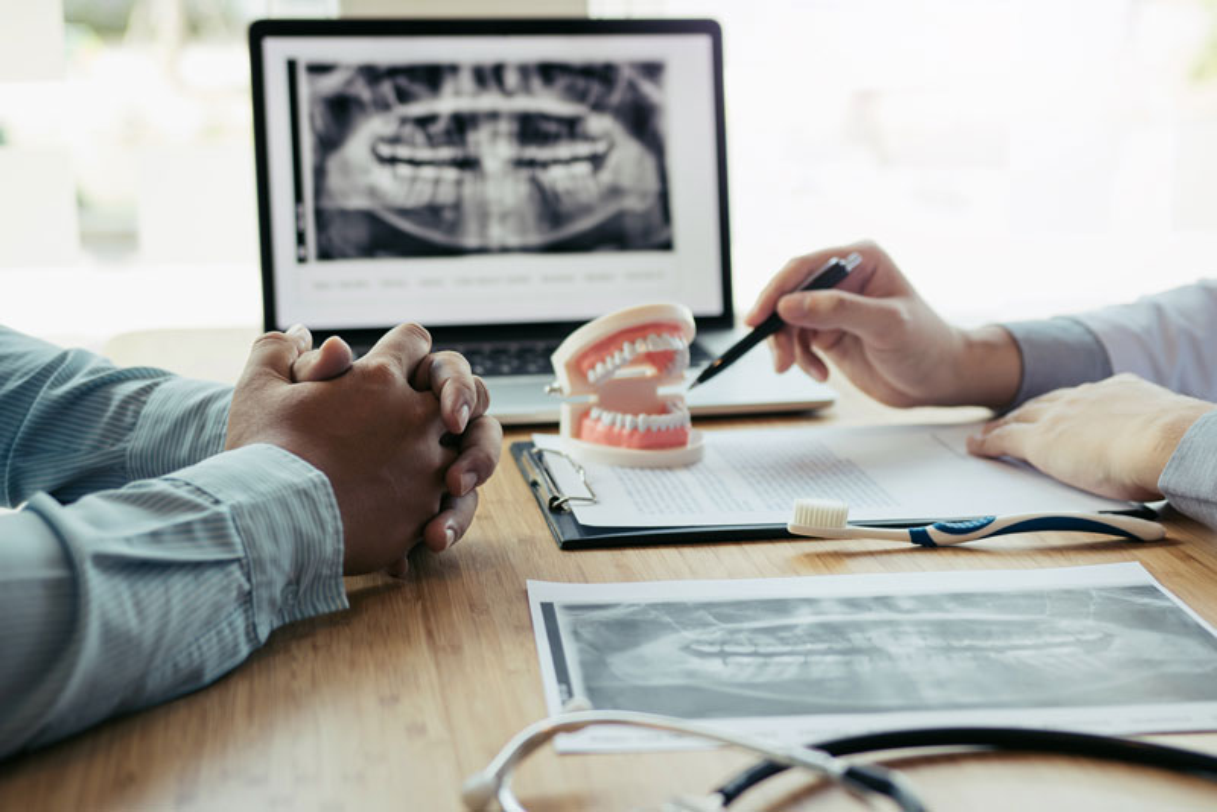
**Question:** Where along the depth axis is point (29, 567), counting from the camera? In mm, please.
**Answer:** around 685 millimetres

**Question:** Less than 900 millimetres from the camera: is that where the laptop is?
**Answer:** nope

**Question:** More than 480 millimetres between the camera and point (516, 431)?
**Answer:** yep

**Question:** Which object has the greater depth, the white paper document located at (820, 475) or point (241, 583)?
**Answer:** the white paper document located at (820, 475)

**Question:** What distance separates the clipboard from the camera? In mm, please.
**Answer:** around 834 millimetres

